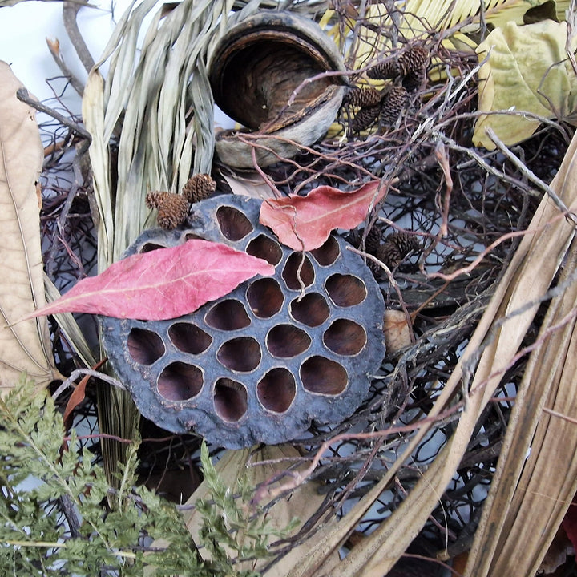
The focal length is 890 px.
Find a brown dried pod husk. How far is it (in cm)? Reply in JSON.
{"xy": [274, 86], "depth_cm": 33.8}
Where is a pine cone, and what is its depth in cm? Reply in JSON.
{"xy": [168, 208], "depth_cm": 29.6}
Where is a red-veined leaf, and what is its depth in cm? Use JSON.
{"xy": [160, 282], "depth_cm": 28.7}
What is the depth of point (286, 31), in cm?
31.2
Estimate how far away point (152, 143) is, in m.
0.336
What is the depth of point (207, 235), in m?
0.297
